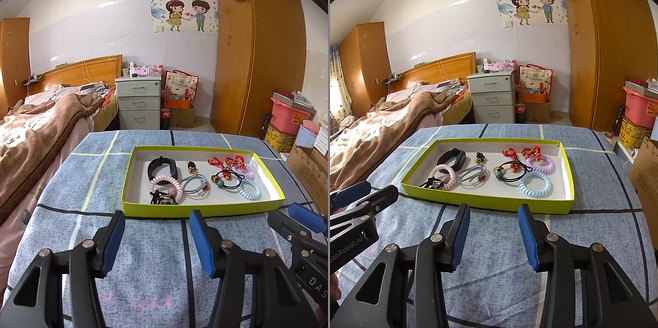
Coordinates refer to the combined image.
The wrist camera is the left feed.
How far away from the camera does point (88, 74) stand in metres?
1.40

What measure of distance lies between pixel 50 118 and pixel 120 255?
1.00 m

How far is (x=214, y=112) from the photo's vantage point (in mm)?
1644

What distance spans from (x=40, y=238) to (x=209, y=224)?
258 mm

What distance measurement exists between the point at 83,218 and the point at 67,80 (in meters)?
1.94

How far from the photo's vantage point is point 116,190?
0.26 metres

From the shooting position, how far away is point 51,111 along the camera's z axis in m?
0.84

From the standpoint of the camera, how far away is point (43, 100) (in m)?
1.21

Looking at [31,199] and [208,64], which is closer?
[31,199]

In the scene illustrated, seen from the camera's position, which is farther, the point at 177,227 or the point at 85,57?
the point at 85,57

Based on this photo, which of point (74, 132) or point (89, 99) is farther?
point (89, 99)

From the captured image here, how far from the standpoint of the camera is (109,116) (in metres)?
1.18

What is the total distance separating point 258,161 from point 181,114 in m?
1.40

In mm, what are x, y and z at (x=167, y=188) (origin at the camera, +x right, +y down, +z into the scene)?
(6, 42, 265)

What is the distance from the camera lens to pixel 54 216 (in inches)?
7.66

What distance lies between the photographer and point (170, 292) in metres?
0.13

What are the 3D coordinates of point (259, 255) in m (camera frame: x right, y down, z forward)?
(0.056, 0.051, 0.065)

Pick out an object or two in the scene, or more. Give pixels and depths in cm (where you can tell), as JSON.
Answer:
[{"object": "blue coil tie", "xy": [249, 190]}, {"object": "yellow-green box lid", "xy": [199, 210]}, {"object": "grey tie", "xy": [194, 186]}, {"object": "black band", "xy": [163, 167]}, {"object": "brown blanket", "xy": [20, 156]}, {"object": "drawer cabinet", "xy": [139, 100], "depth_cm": 127.7}]
